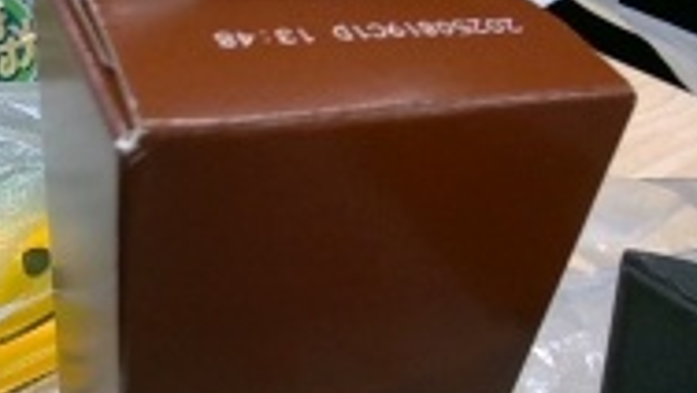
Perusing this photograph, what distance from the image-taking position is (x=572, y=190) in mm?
90

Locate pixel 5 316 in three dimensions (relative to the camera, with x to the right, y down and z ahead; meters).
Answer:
(-0.113, 0.040, 0.251)

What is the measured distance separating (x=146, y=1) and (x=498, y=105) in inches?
1.45

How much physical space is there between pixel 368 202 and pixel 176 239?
0.063 feet

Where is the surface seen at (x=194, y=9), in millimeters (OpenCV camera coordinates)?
(-16, -19, 83)

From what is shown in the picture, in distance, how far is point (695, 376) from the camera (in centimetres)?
8.6

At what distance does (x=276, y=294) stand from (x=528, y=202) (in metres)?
0.029

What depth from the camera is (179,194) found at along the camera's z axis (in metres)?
0.069

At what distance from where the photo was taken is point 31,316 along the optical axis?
25.8 cm

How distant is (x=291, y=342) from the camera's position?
0.085 m

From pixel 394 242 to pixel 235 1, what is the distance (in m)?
0.030

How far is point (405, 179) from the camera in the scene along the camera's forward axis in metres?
0.079

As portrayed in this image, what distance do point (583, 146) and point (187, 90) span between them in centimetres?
4.2

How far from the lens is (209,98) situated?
6.9cm

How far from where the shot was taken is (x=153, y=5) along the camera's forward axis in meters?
0.082

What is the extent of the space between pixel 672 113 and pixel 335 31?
1.666 ft

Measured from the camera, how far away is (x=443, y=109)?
7.7cm

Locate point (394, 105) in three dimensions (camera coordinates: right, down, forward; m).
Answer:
(0.004, -0.008, 0.075)
